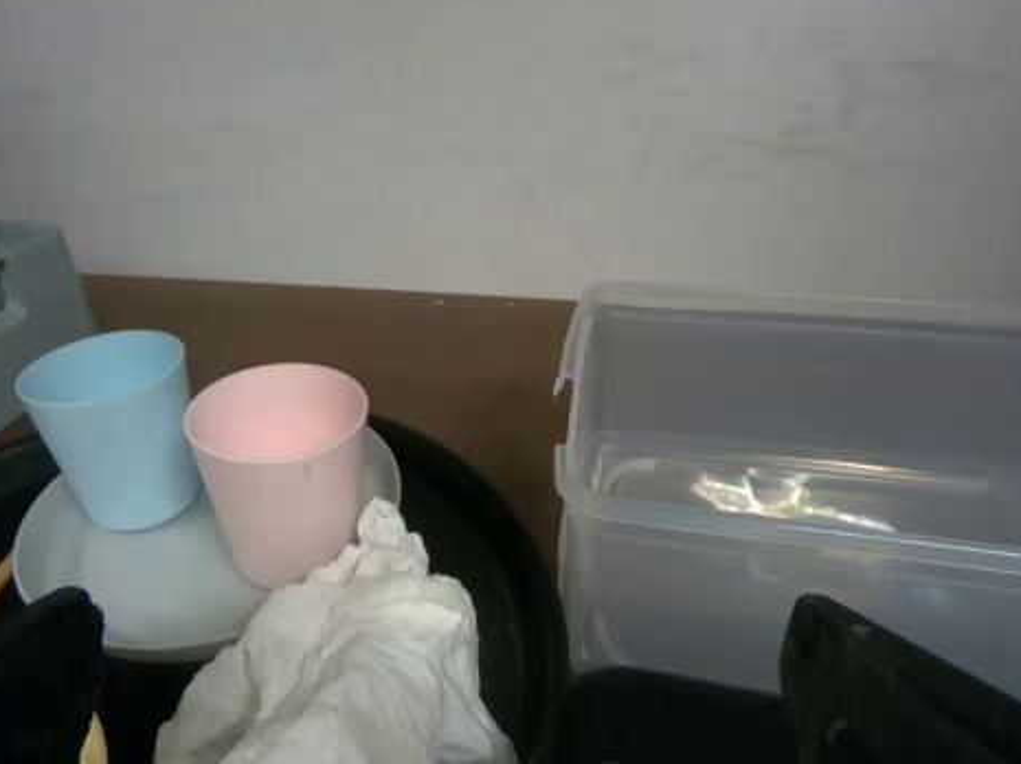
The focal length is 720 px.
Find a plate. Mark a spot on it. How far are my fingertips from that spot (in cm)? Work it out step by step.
Where the fingertips would meet: at (435, 629), depth ~ 9.5 cm
Plate: at (176, 600), depth ~ 32.6 cm
Ahead = object depth - fingertip depth = 32.6 - 9.5 = 23.1 cm
Right of the fingertips ~ -11.9 cm
Down from the fingertips ~ 7.2 cm
Distance = sqrt(ahead**2 + right**2 + down**2) = sqrt(23.1**2 + (-11.9)**2 + 7.2**2) = 27.0 cm
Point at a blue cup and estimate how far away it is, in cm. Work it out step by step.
Position in the image: (104, 369)
Opposite edges: (95, 337), (121, 531)
Apparent span = sqrt((121 - 95)**2 + (531 - 337)**2) = 196 px
Real span ~ 10.0 cm
Distance from the camera = focal length * real span / apparent span = 720 * 10.0 / 196 = 36.7 cm
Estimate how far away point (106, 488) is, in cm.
34.3
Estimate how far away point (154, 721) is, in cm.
27.4
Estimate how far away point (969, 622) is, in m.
0.215
